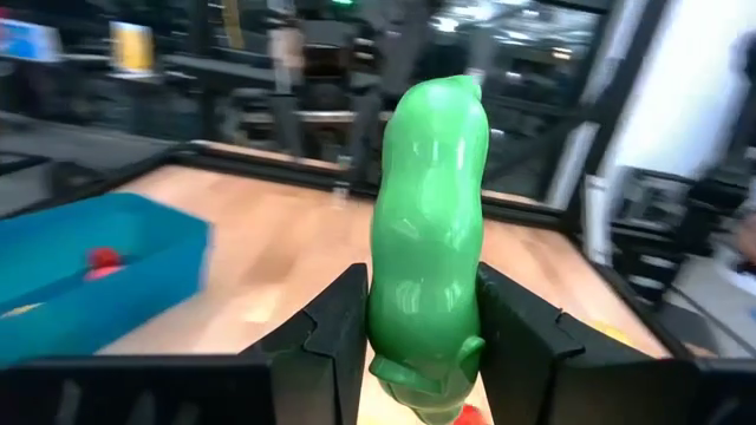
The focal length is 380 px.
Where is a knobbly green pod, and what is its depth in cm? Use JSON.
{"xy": [427, 236], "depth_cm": 7.8}
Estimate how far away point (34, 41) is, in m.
1.651
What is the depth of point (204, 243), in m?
0.353
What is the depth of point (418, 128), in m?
0.083
